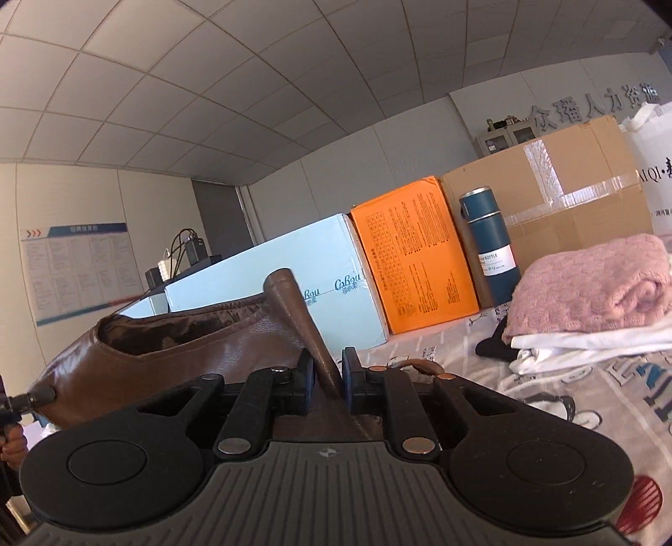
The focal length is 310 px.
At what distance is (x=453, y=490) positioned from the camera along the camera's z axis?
4.3 centimetres

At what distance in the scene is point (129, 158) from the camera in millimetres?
2592

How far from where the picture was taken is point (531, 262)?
50.0 cm

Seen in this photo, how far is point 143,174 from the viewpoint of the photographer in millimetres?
2983

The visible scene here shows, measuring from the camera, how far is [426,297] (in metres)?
0.620

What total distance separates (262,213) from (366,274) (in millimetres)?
4375

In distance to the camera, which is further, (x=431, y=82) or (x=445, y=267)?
(x=431, y=82)

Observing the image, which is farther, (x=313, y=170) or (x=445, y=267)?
(x=313, y=170)

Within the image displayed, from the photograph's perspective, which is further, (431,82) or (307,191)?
(307,191)

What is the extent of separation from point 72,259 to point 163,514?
9.475 ft

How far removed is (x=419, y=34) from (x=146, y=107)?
98.28 inches

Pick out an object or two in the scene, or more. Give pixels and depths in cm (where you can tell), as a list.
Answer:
- patterned sheet (546,394): 21.5 cm
- long pale blue box (269,268)
- pink knit (588,290): 24.0 cm
- orange box (414,256): 61.9 cm
- big taped cardboard carton (558,197): 44.7 cm
- brown leather-look garment (168,357)

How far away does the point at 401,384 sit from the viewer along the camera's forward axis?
0.282 feet

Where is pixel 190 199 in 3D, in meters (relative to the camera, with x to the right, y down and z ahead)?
(-1.710, -1.018, 3.640)

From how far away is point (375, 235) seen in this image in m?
0.652

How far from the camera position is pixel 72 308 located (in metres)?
1.907

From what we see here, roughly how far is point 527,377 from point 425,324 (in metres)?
0.369

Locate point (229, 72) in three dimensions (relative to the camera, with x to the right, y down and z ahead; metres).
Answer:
(-0.771, -1.675, 2.044)
